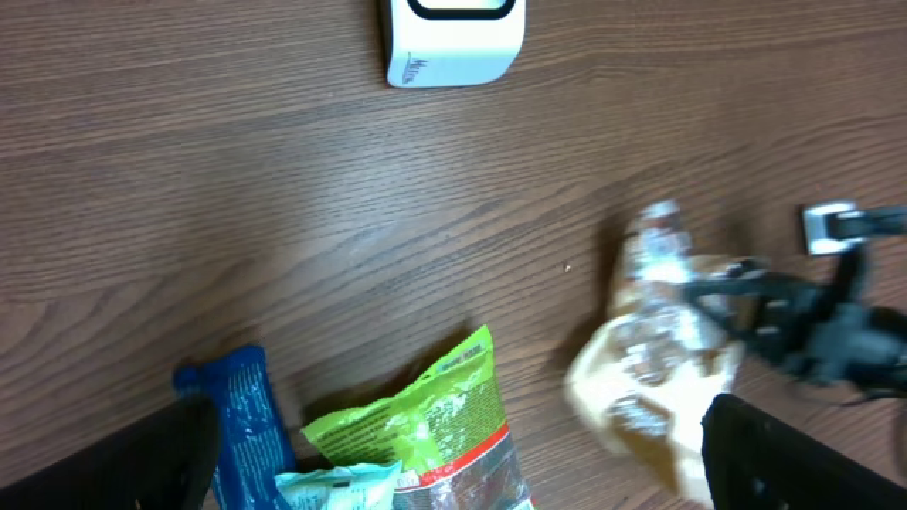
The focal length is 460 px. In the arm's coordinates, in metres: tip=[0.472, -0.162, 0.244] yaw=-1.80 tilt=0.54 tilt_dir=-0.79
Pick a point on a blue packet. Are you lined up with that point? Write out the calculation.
Blue packet: pixel (231, 377)
Spot straight below the gripper: (351, 299)
Gap right in the picture ≈ -0.077 m
Gap up in the picture ≈ -0.046 m
Picture right, in the arm's axes = (cos(yaw), sin(yaw)) = (cos(-1.80), sin(-1.80)) = (-0.227, -0.974)
Picture up, in the arm's axes = (-sin(yaw), cos(yaw)) = (0.974, -0.227)
Move = gap right × picture right + gap up × picture up = -0.077 × (-0.227, -0.974) + (-0.046) × (0.974, -0.227) = (-0.027, 0.085) m
Target = tip + move = (0.472, -0.162) + (-0.027, 0.085) = (0.445, -0.077) m
Length of the move = √((-0.027)² + 0.085²) = 0.089 m
Lined up (within 0.02 m)? 0.089 ≥ 0.02, so no
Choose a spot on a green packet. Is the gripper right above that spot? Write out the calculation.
Green packet: pixel (435, 427)
Spot straight below the gripper: (351, 299)
Gap right in the picture ≈ 0.055 m
Gap up in the picture ≈ -0.086 m
Picture right, in the arm's axes = (cos(yaw), sin(yaw)) = (cos(-1.80), sin(-1.80)) = (-0.227, -0.974)
Picture up, in the arm's axes = (-sin(yaw), cos(yaw)) = (0.974, -0.227)
Move = gap right × picture right + gap up × picture up = 0.055 × (-0.227, -0.974) + (-0.086) × (0.974, -0.227) = (-0.096, -0.034) m
Target = tip + move = (0.472, -0.162) + (-0.096, -0.034) = (0.376, -0.196) m
Length of the move = √((-0.096)² + (-0.034)²) = 0.102 m
Lined up (within 0.02 m)? 0.102 ≥ 0.02, so no
